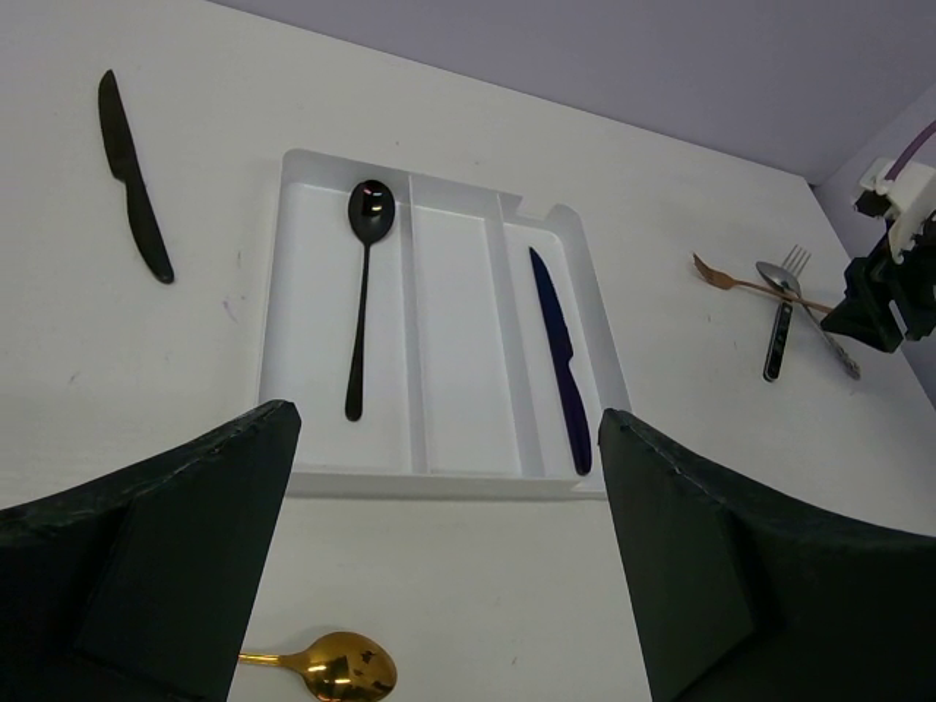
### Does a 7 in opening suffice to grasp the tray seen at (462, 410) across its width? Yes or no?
No

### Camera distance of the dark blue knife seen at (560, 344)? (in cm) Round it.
48 cm

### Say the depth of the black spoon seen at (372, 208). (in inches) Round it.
18 in

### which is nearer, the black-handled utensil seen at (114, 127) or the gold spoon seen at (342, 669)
The gold spoon

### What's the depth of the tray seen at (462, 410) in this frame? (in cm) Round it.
41 cm

